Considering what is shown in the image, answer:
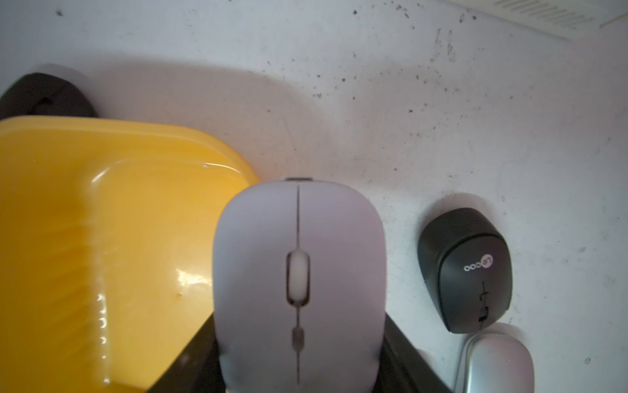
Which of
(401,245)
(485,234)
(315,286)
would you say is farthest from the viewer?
(401,245)

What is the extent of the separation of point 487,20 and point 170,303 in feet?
1.054

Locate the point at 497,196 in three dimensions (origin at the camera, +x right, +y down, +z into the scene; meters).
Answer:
(0.159, 0.000, 0.180)

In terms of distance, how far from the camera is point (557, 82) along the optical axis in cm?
16.9

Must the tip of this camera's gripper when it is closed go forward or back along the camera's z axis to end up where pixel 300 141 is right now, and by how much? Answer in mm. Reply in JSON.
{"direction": "forward", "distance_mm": 75}

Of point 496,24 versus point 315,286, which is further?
point 496,24

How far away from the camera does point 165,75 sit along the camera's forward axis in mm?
162

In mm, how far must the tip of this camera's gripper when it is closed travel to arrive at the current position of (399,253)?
120

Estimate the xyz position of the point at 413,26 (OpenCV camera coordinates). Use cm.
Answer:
(8.0, -11.6, 16.1)

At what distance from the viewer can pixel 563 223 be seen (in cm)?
18.5

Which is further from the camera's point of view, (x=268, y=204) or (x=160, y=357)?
(x=160, y=357)

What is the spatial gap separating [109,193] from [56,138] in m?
0.057

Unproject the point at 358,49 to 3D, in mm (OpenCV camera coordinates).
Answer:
(40, -101, 163)

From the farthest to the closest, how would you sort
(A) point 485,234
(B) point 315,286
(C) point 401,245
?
(C) point 401,245 > (A) point 485,234 > (B) point 315,286

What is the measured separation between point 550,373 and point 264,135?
327mm

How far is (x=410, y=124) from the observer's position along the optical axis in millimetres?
171

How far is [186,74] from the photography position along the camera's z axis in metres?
0.162

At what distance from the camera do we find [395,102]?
168mm

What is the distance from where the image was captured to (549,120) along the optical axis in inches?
6.81

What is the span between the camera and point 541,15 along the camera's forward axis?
15.4 cm

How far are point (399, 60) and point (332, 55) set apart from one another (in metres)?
0.050

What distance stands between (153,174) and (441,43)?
0.776 feet

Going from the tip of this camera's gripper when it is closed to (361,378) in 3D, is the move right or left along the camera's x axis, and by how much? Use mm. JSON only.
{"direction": "right", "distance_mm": 18}

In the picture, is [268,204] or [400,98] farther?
[400,98]

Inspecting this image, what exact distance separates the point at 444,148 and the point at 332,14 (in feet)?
0.415

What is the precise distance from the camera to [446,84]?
16.7cm

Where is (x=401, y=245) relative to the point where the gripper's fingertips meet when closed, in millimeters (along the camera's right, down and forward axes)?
(80, -12, 89)
